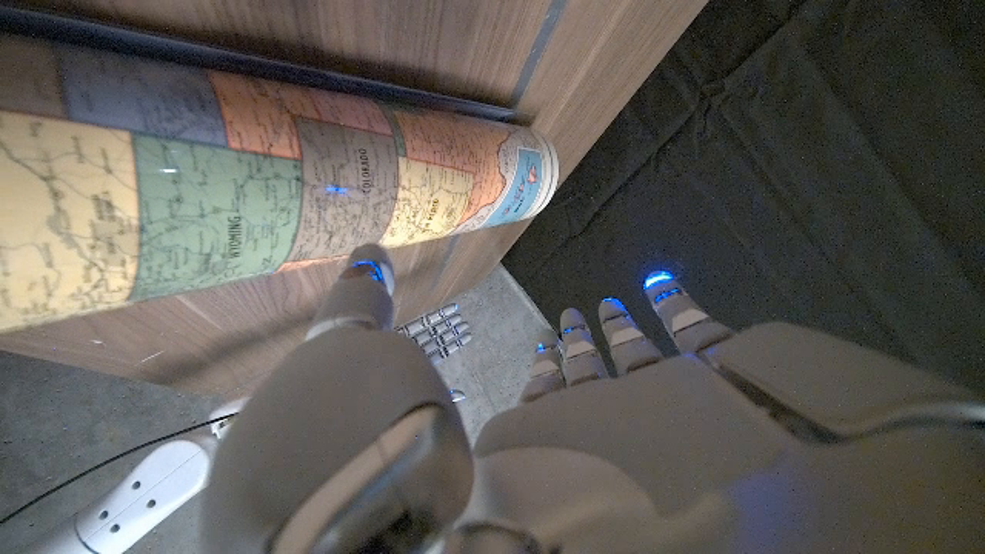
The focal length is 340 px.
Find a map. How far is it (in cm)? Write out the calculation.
Position in the image: (220, 194)
Opposite edges: (215, 283), (218, 148)
Apparent span = √((218 − 215)² + (283 − 148)²) = 135 px
True span ≈ 6.1 cm
Distance = focal length × true span ÷ apparent span = 340 × 6.1 ÷ 135 = 15.4 cm
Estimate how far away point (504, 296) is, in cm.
118.9
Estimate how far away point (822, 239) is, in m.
0.508
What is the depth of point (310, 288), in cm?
47.9
